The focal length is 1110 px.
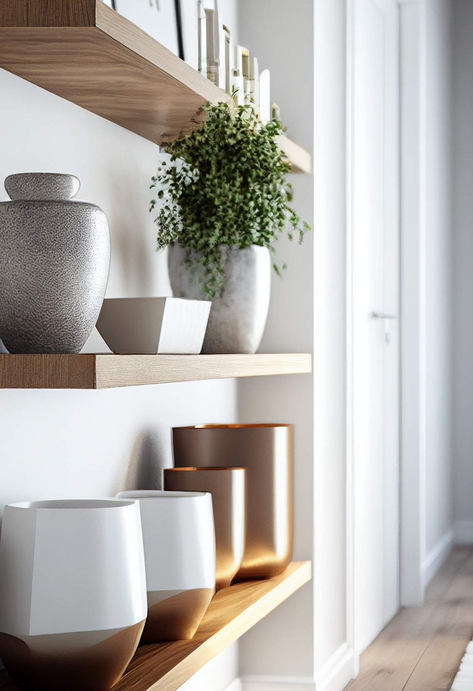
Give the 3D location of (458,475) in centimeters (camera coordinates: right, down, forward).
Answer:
(106, 62, 537)

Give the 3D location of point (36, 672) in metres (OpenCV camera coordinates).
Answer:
(-0.24, 0.40, 1.34)

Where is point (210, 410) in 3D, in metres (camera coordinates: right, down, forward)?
(-0.06, 0.14, 2.48)

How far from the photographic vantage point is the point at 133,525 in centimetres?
142

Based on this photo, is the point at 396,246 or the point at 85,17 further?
the point at 396,246

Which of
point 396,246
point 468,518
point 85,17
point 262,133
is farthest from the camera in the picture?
point 468,518

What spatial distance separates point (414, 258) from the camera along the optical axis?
4128mm

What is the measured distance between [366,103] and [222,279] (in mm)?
1701

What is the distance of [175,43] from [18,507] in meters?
1.08

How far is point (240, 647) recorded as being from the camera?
2.71 m

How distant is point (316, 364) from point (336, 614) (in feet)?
2.27

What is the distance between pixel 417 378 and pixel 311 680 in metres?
1.67

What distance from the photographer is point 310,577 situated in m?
2.52

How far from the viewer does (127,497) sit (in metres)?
1.80

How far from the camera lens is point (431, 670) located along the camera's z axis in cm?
307

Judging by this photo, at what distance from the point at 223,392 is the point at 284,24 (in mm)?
899

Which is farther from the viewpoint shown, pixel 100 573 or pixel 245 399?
pixel 245 399

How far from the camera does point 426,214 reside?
445 centimetres

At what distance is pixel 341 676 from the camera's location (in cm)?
289

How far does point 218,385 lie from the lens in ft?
8.36

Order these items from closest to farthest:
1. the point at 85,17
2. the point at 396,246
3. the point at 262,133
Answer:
the point at 85,17, the point at 262,133, the point at 396,246

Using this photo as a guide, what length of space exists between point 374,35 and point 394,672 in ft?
6.62

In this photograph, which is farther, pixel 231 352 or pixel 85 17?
pixel 231 352
